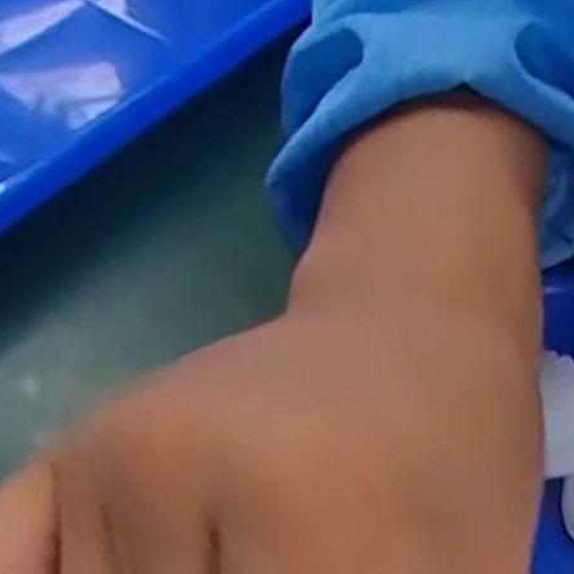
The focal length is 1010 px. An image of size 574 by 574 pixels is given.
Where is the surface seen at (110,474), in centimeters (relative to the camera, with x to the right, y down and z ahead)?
(-3.0, 3.2, 17.3)

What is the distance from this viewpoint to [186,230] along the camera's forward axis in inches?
14.72

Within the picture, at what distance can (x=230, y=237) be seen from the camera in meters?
0.370

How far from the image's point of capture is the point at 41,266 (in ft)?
1.182

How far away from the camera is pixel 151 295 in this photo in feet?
1.153

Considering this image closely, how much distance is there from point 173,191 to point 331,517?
0.254 metres

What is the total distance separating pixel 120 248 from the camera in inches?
14.49

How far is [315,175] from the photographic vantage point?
295mm

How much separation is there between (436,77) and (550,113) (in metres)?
0.035

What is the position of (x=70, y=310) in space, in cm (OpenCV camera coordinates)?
(-7.1, 0.8, 34.7)

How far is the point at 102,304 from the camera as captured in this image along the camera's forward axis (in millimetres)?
349

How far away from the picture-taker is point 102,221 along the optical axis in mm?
374

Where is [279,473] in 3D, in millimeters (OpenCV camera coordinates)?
(-1, 27, 147)

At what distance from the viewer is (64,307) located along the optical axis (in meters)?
0.348

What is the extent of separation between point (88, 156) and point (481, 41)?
16.3cm
